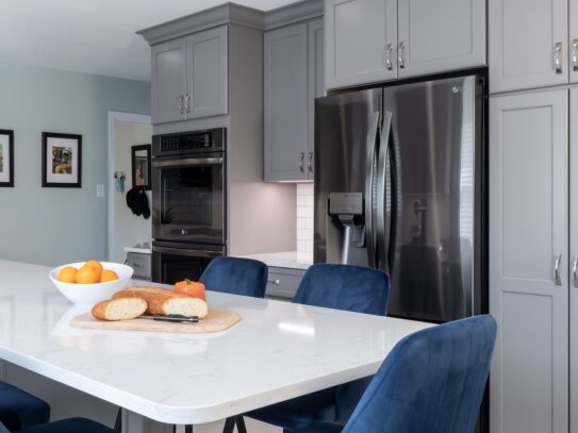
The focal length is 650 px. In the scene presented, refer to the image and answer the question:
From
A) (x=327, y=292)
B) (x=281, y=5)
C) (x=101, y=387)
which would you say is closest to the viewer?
(x=101, y=387)

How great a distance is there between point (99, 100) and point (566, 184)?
445 cm

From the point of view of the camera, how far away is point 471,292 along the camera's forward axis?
2838 mm

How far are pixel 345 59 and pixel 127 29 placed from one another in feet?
6.00

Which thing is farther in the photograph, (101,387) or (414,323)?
(414,323)

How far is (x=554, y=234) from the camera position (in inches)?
106

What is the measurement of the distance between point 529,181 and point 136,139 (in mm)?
5145

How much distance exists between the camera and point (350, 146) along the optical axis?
3248mm

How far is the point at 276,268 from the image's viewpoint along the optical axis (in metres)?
3.77

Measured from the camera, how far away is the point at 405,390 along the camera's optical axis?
3.66 feet

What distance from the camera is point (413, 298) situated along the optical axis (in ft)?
9.91

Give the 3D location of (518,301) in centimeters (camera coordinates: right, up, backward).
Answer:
(96, -36, -280)

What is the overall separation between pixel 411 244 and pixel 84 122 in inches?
151

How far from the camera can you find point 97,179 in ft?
19.5

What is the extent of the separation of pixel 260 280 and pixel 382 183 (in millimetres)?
859

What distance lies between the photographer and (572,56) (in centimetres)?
262

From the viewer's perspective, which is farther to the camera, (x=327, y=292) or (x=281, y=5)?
(x=281, y=5)

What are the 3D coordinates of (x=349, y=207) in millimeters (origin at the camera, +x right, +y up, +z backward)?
(297, 42, -3235)

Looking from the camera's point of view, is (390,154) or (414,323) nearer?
(414,323)

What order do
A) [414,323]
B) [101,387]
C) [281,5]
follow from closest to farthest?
1. [101,387]
2. [414,323]
3. [281,5]

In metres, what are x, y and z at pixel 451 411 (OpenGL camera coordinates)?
(0.30, -0.36, -1.24)

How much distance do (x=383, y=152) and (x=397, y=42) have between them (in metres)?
0.55

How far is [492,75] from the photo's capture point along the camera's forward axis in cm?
285
